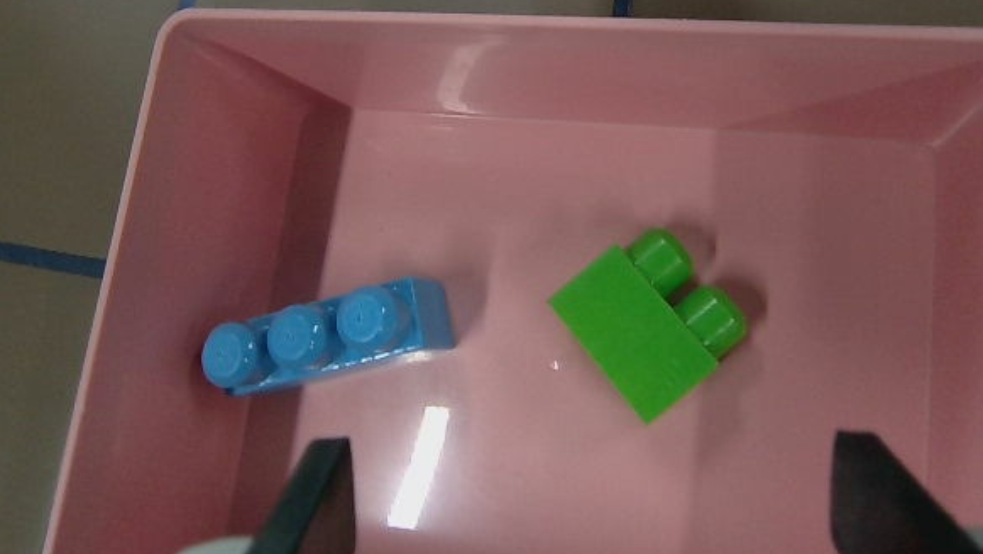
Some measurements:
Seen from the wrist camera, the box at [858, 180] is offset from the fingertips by 13.0 cm to the right.
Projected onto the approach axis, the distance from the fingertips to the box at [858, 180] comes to 18.5 cm.
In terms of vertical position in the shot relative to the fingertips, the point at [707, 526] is further down.
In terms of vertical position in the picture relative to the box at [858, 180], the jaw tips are further down.
